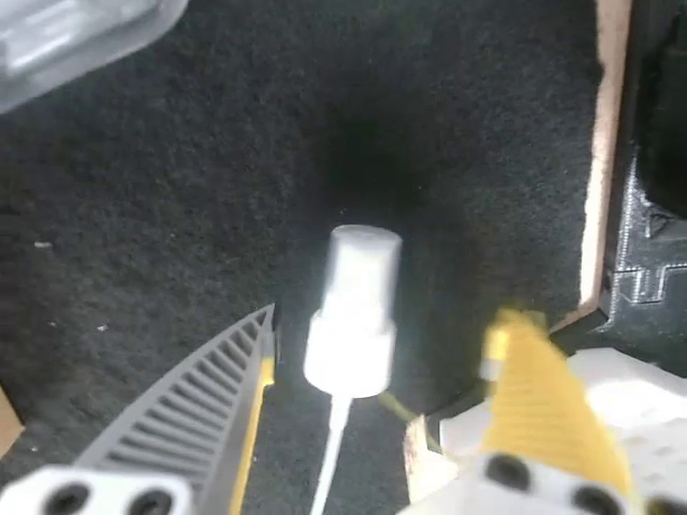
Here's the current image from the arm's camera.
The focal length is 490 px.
* **camera proximity the surface at (288, 447) vs the surface at (481, 472):** surface at (481, 472)
* **the surface at (486, 174) distance to camera (inches):** 5.1
* **sensor-to-surface at (346, 422) distance (inches):** 6.3
* **Euclidean the surface at (481, 472)–the surface at (597, 320) (inches):** 3.5
* **depth to the surface at (597, 320) (inches):** 5.7
* **the surface at (576, 99) range from camera (inches):** 4.8
* **the surface at (322, 166) distance to camera (inches):** 5.2
